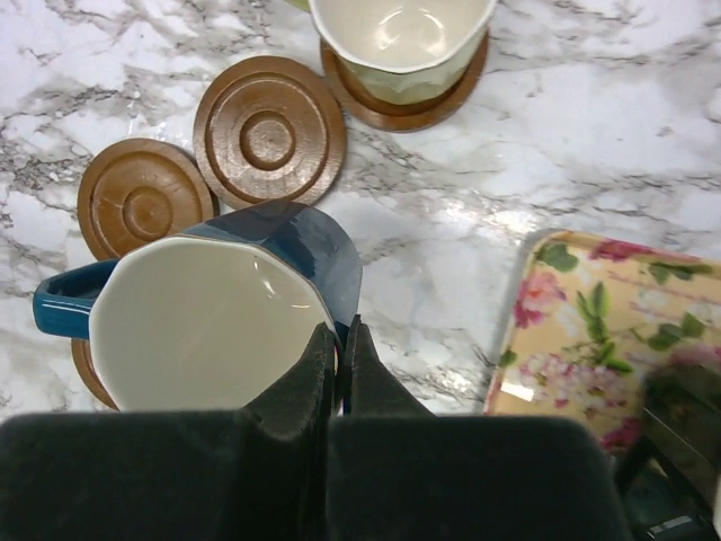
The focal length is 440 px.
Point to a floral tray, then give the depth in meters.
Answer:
(608, 327), 0.306 meters

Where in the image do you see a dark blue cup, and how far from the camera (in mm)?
[203, 316], 167 mm

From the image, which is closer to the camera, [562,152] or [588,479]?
[588,479]

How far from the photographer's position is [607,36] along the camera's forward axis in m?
0.280

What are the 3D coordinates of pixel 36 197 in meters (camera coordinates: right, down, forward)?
(-0.260, -0.060, 0.347)

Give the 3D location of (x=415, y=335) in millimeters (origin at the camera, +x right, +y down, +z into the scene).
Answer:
(38, 46, 328)

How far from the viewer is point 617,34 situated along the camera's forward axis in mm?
279

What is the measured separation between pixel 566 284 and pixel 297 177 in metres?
0.202

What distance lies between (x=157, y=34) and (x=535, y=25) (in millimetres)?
262

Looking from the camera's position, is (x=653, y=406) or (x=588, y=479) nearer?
(x=588, y=479)

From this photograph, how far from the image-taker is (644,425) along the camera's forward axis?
27.7 cm

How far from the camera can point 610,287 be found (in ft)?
0.990

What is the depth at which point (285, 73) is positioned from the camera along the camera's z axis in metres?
0.297

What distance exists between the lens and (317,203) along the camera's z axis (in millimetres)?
321

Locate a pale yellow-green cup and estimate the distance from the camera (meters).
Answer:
[400,34], 0.288 meters

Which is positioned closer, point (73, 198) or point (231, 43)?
point (231, 43)

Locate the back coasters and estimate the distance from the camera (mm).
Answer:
(268,131), 310 mm

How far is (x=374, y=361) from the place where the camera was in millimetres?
106

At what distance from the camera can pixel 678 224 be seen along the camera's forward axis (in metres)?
0.293

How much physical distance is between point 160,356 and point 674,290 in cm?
31.6

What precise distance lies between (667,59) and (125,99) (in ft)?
1.224
